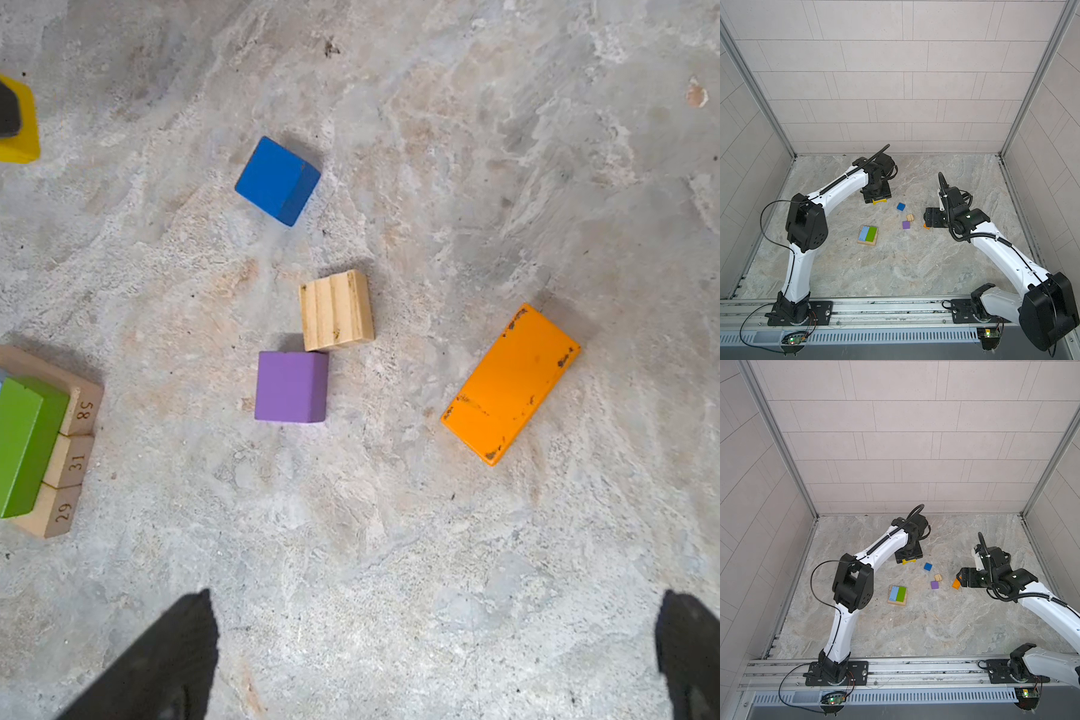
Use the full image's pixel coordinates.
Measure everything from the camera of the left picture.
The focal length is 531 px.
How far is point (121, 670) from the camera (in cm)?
7.6
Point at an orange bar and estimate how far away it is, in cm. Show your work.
Position in the image: (510, 382)
Opposite edges: (465, 444), (554, 324)
Size in pixels = √((554 − 465)² + (444 − 324)²) = 149 px
Physical size ≈ 5.8 cm
Distance = focal length × physical size ÷ size in pixels = 531 × 5.8 ÷ 149 = 20.7 cm
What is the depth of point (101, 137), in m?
0.31
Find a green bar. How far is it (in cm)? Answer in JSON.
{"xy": [18, 448], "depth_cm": 26.4}
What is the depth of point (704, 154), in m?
0.22
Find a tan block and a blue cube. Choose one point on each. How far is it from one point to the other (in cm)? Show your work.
Tan block: at (336, 309), depth ≈ 24.2 cm
Blue cube: at (276, 180), depth ≈ 25.7 cm
Difference across the image ≈ 6.7 cm
Depth difference = 25.7 − 24.2 = 1.5 cm
Total distance = √(difference across the image² + depth difference²) = √(6.7² + 1.5²) = 6.9 cm
